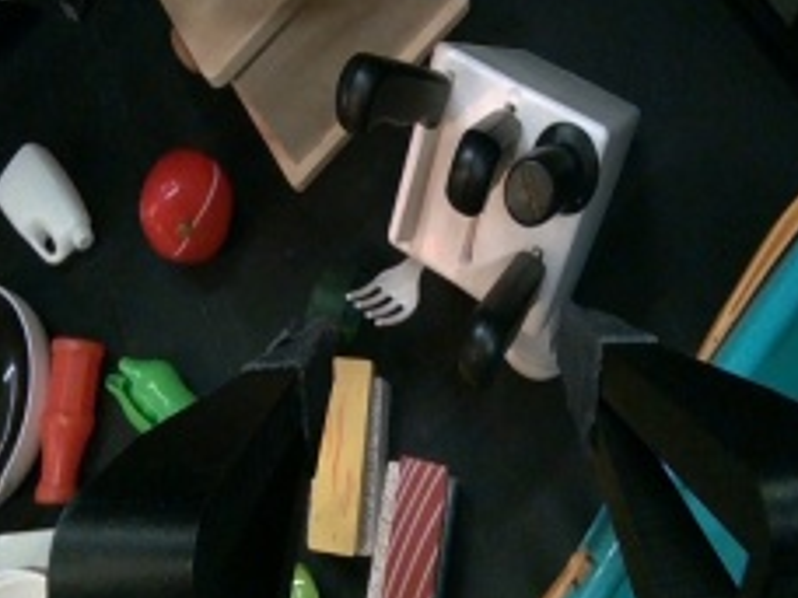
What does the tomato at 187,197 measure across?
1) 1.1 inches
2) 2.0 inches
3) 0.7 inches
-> 2
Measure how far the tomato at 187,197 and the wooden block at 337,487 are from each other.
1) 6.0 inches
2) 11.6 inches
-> 1
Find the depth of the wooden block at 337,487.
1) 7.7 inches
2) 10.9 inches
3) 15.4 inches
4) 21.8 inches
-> 2
